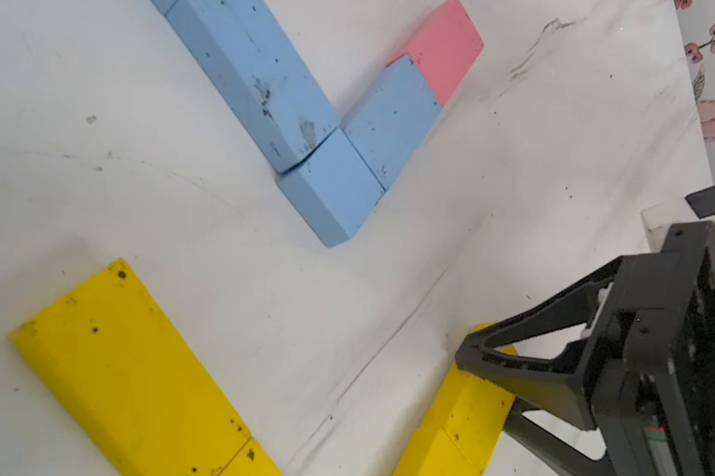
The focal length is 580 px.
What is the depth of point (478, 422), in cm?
23.9
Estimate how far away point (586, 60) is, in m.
0.422
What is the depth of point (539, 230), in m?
0.332
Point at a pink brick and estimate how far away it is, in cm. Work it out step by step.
Position in the image: (444, 40)
Edges: (420, 25), (471, 69)
Apparent span = sqrt((471 - 420)**2 + (69 - 25)**2) = 67 px
Actual span ~ 3.4 cm
Distance = focal length * actual span / apparent span = 580 * 3.4 / 67 = 29.4 cm
